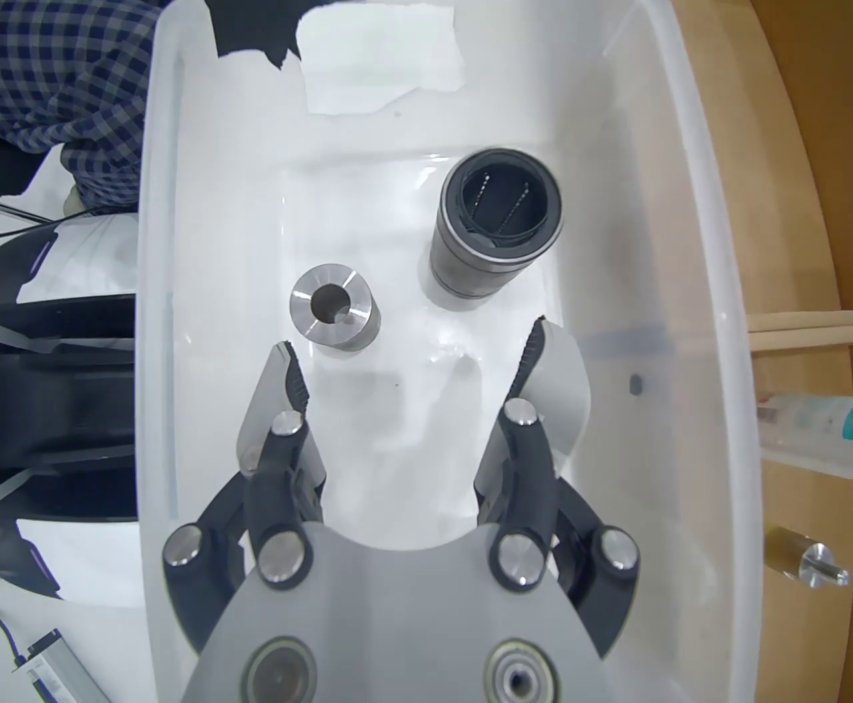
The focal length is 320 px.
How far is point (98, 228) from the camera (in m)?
0.453
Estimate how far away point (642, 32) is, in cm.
11.3
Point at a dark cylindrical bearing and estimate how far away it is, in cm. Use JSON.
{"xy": [498, 220], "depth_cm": 15.0}
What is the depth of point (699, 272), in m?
0.102
